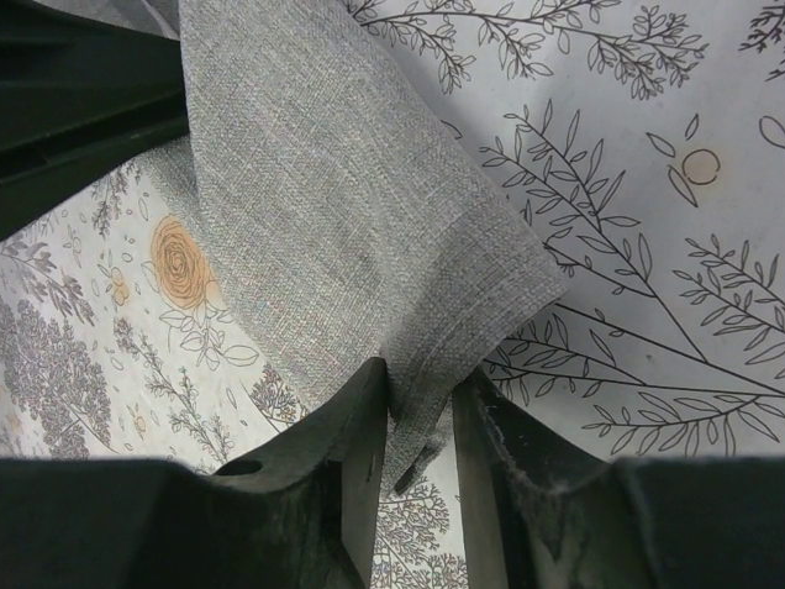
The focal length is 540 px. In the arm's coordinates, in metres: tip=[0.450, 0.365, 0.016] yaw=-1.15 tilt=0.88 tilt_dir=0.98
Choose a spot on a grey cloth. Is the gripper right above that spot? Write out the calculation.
Grey cloth: at (379, 259)
Going straight down, the gripper lands at: (419, 368)
Error right in the picture ≈ -0.006 m
Error up in the picture ≈ 0.030 m
Picture right, in the arm's axes = (cos(yaw), sin(yaw)) = (cos(-1.15), sin(-1.15)) = (0.408, -0.913)
Picture up, in the arm's axes = (-sin(yaw), cos(yaw)) = (0.913, 0.408)
Move = error right · picture right + error up · picture up = -0.006 · (0.408, -0.913) + 0.030 · (0.913, 0.408) = (0.025, 0.018) m
Goal = tip + move = (0.450, 0.365) + (0.025, 0.018) = (0.475, 0.383) m
Length of the move = √(0.025² + 0.018²) = 0.031 m
Lined up (within 0.02 m)? 0.031 ≥ 0.02, so no
